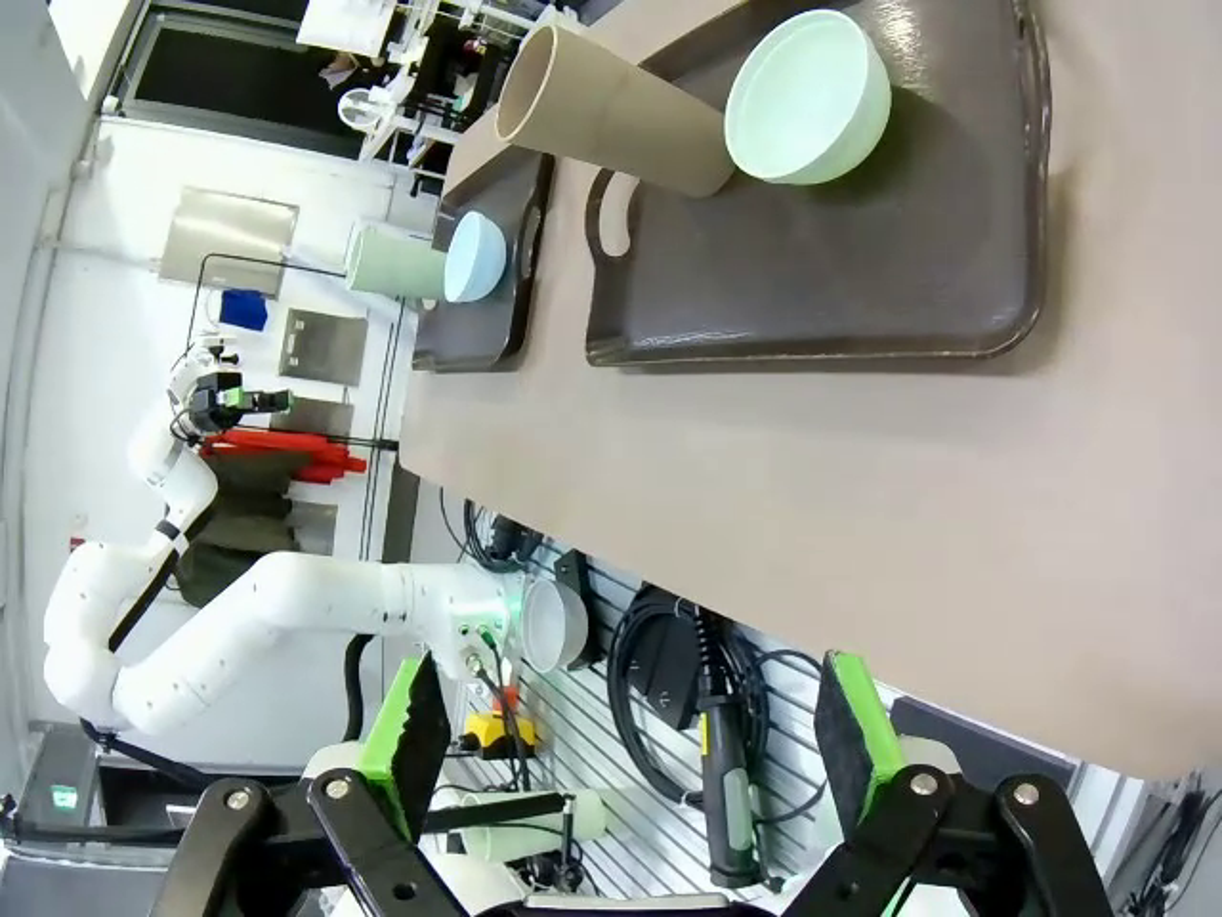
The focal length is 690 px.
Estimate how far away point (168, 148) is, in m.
3.393
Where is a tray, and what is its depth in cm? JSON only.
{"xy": [909, 256], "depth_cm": 33.7}
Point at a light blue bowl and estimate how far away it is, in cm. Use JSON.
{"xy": [478, 256], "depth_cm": 76.0}
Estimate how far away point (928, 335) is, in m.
0.327
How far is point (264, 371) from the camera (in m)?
3.906
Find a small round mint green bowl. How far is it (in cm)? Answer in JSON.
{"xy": [808, 109], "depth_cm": 38.6}
